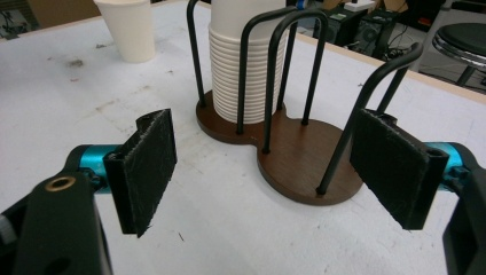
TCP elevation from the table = 108 millimeters
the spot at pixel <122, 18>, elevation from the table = 71 millimeters
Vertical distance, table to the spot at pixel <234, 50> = 95 millimeters
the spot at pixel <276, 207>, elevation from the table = 0 millimeters
